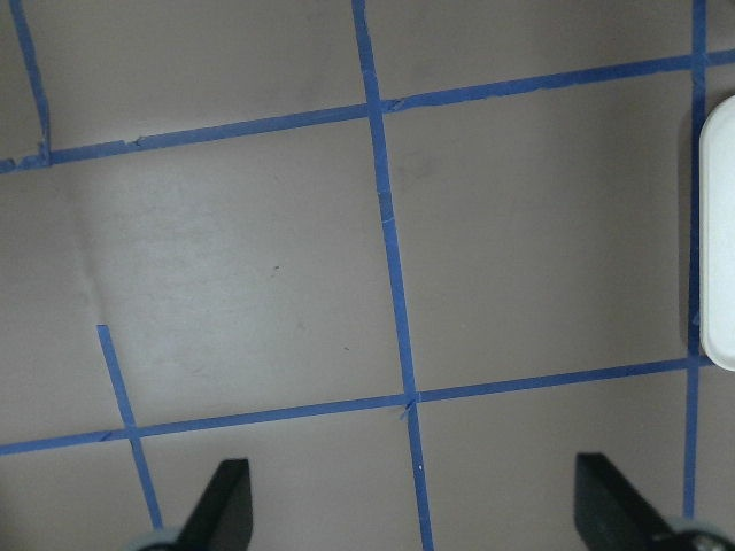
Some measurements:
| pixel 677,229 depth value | 16.4 inches. |
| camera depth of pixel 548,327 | 17.3 inches. |
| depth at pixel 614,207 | 16.3 inches. |
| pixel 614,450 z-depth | 18.4 inches. |
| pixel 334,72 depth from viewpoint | 15.4 inches. |
